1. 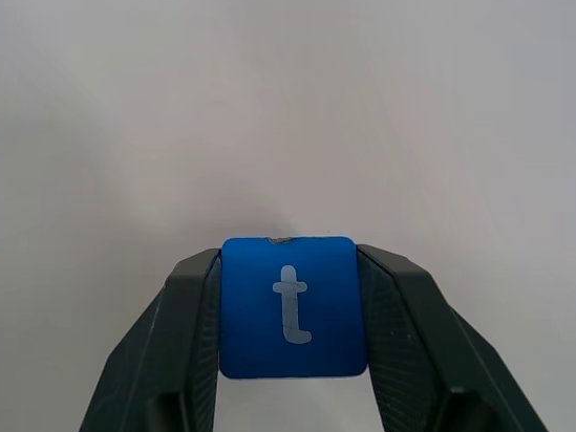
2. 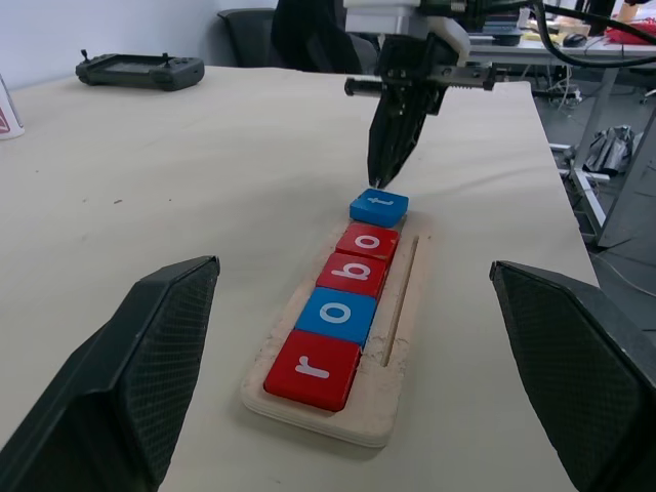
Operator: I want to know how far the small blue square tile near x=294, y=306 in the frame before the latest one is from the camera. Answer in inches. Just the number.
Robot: 3.5
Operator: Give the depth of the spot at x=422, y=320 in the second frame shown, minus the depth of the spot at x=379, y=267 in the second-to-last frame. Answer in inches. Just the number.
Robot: 4.3
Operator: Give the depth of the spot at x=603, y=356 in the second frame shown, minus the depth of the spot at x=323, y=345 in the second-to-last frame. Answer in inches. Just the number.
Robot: -1.0
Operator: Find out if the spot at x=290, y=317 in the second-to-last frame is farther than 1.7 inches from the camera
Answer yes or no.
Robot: Yes.
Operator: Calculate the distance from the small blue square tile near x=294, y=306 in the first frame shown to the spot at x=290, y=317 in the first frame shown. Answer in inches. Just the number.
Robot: 0.1
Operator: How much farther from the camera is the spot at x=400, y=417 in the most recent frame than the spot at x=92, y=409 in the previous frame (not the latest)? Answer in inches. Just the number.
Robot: 3.5
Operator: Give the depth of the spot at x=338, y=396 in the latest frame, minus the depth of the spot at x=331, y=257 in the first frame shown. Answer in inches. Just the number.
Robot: 1.8
